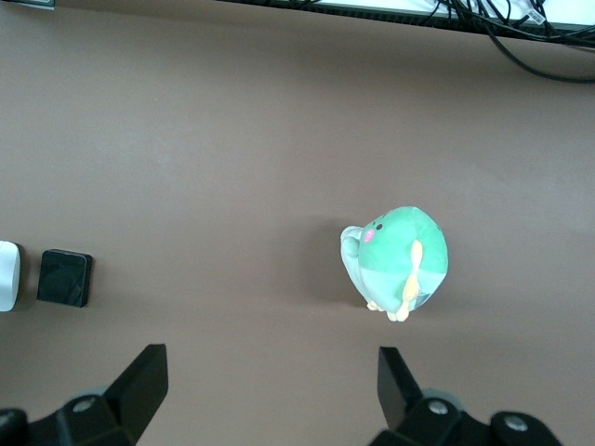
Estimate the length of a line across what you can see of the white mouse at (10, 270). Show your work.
Actual span: about 10.8 cm
Edges: (10, 242), (10, 310)
Apparent span = 310 - 242 = 68 px
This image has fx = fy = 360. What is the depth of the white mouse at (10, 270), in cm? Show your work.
Distance from the camera = focal length * actual span / apparent span = 360 * 10.8 / 68 = 57.2 cm
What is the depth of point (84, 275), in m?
0.564
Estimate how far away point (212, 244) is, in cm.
57.2
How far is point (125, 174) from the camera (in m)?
0.570
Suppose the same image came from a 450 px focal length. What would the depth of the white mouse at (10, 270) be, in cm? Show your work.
Distance from the camera = focal length * actual span / apparent span = 450 * 10.8 / 68 = 71.5 cm
